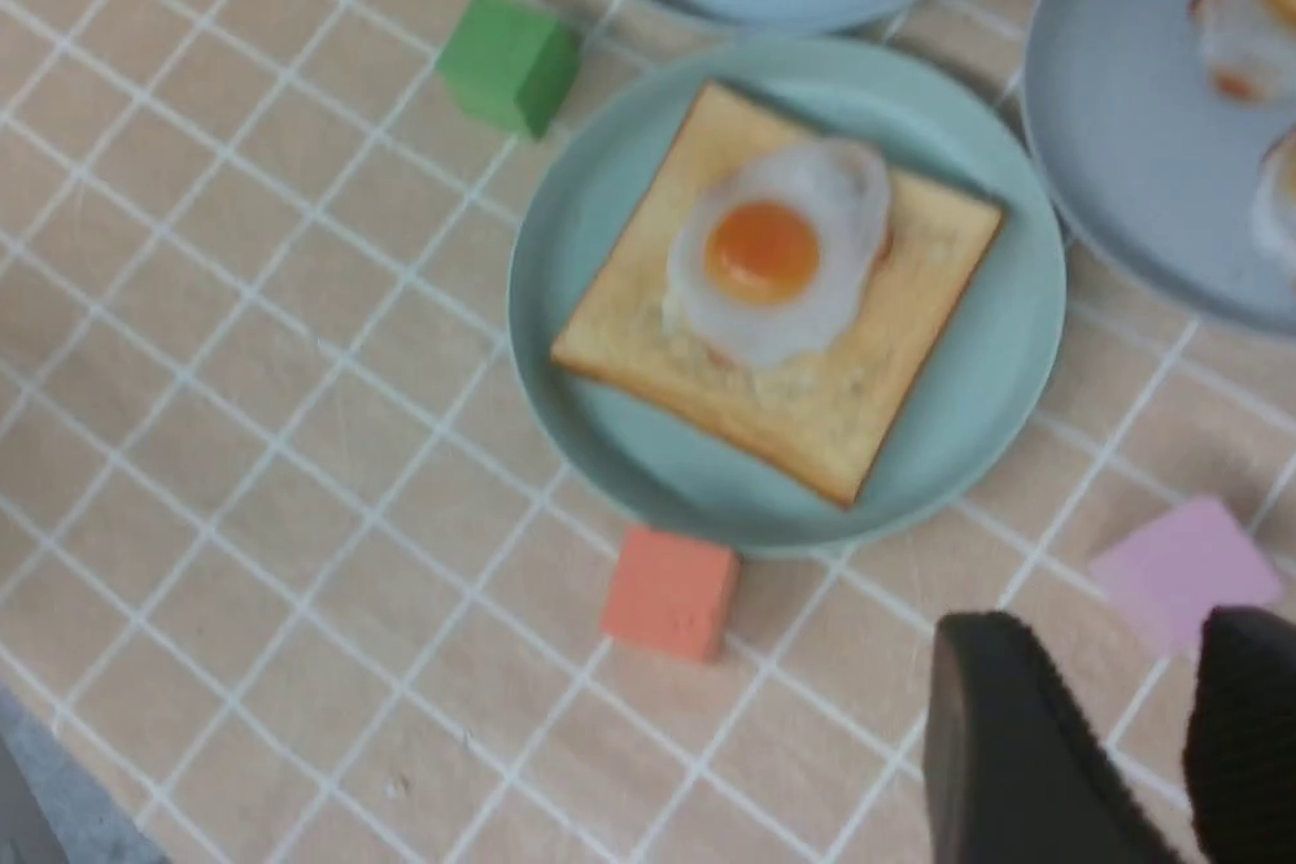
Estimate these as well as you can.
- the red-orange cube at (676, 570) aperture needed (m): 0.04
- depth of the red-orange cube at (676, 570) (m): 0.37
